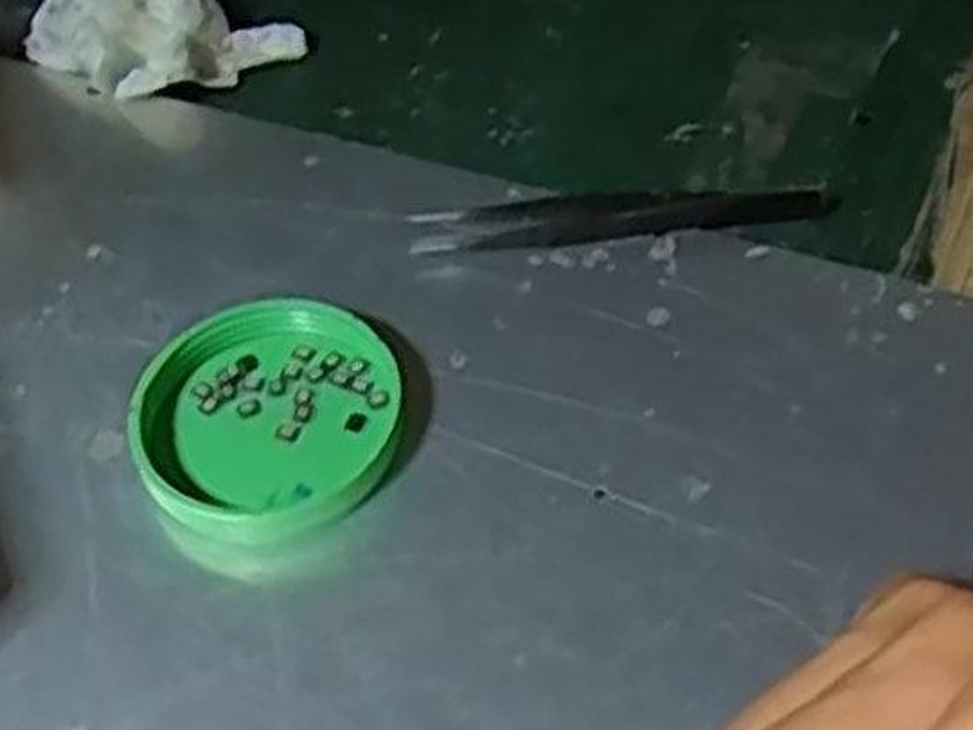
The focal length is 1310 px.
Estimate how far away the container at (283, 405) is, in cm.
32.1
